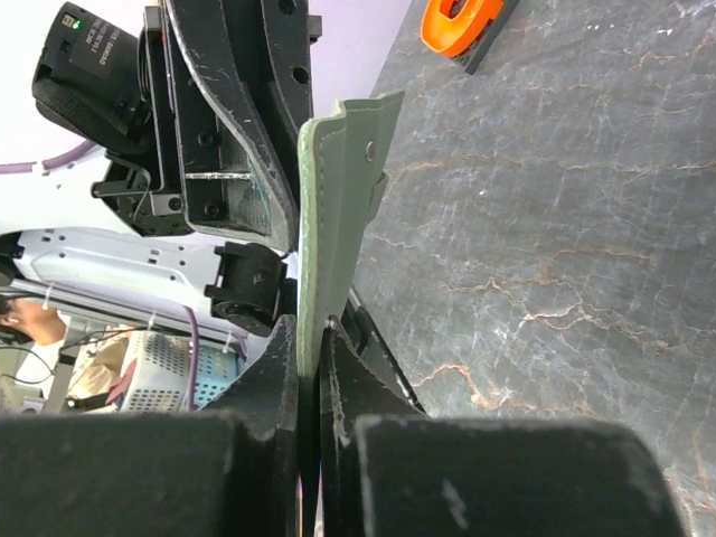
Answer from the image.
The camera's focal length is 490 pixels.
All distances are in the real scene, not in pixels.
The distance from the spot at pixel column 118, row 251 to the spot at pixel column 349, row 319 is 0.248 meters.
The distance from the camera to the spot at pixel column 682, row 363 is 0.226 meters.
The z-distance from the camera to the spot at pixel column 90, row 261 is 0.453 meters.
The estimated distance from the spot at pixel column 682, row 363 to the spot at pixel column 539, row 345 is 0.081 meters.
